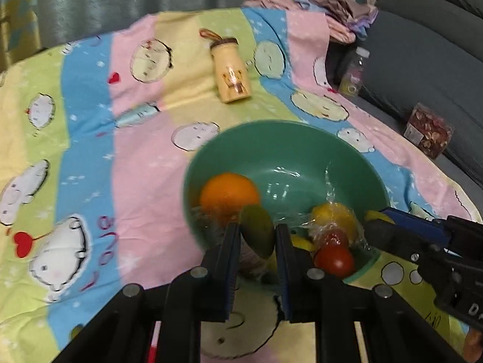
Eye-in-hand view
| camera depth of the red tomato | 16.2cm |
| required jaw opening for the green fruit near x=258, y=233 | 1.8cm |
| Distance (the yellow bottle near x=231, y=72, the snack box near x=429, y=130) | 49.3cm |
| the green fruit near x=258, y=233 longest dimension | 3.2cm |
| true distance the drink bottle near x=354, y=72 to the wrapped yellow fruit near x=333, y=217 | 54.3cm |
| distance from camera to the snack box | 43.9cm |
